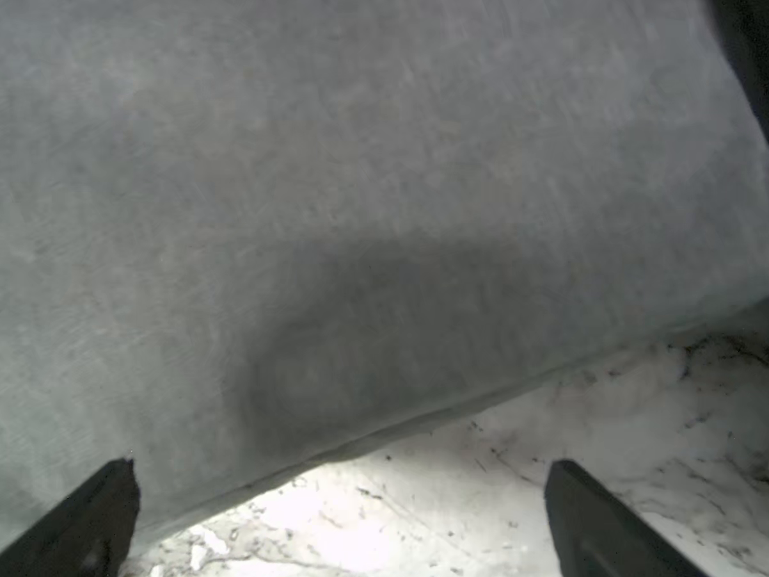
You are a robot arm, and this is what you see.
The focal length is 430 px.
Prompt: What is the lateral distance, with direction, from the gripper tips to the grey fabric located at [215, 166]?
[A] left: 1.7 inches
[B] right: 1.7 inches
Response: [A] left: 1.7 inches

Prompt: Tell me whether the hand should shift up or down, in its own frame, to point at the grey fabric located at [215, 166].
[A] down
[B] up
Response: [B] up

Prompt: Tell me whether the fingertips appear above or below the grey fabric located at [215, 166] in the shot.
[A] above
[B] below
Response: [B] below

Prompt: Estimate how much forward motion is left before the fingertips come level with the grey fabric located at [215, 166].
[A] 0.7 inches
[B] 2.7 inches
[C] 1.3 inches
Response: [B] 2.7 inches

